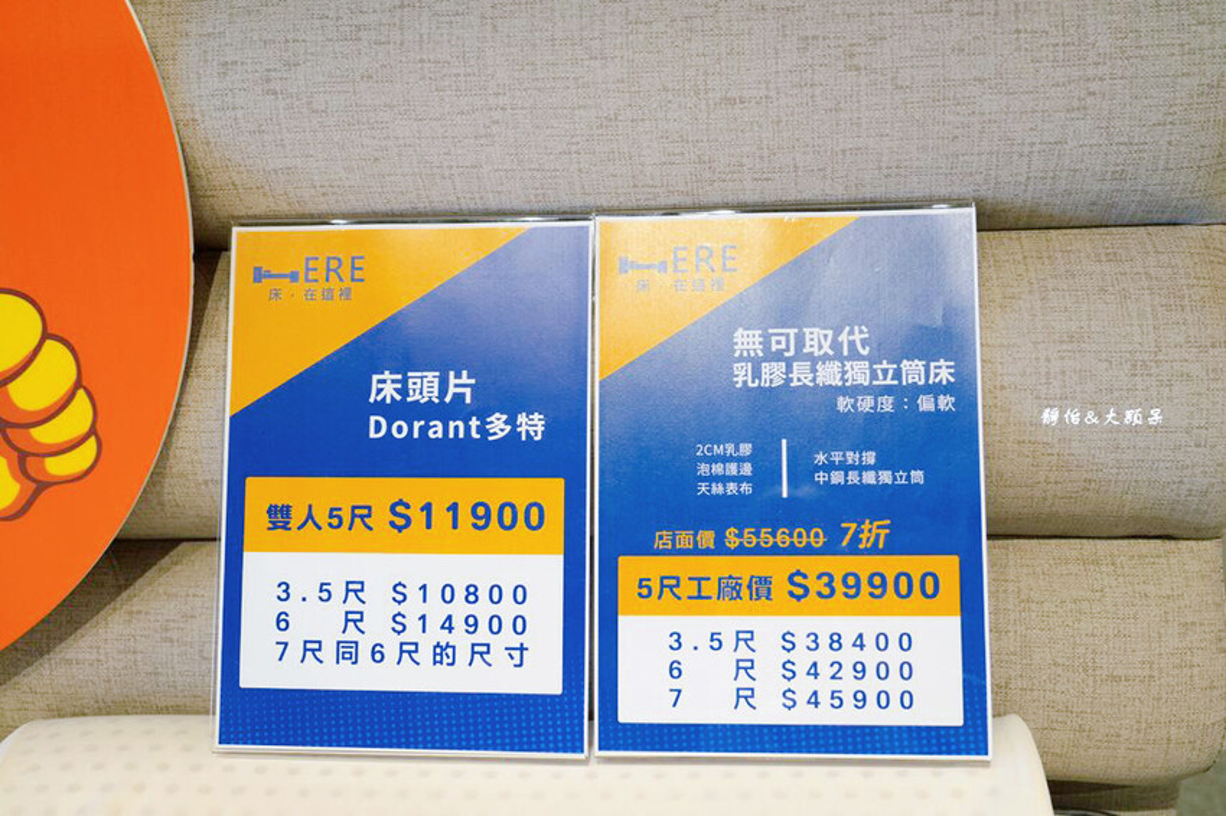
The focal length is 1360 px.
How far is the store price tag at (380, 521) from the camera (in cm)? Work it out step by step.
Opposite edges: (401, 224), (401, 752)
Actual span ≈ 30.1 cm
Apparent span = 752 − 224 = 528 px
Distance from the camera = focal length × actual span ÷ apparent span = 1360 × 30.1 ÷ 528 = 77.5 cm
